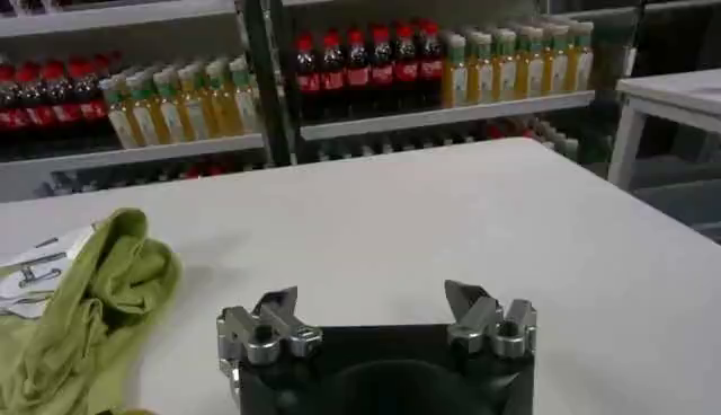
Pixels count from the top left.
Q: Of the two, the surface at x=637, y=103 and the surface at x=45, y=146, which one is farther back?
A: The surface at x=45, y=146.
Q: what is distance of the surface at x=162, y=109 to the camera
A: 41.9 in.
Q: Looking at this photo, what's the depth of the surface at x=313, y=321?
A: 12.2 in.
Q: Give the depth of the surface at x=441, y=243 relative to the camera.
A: 15.6 in.
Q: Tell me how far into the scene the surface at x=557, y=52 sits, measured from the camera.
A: 42.4 in.
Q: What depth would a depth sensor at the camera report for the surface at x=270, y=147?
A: 40.3 in.
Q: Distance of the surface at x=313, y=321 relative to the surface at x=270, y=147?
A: 31.2 in.
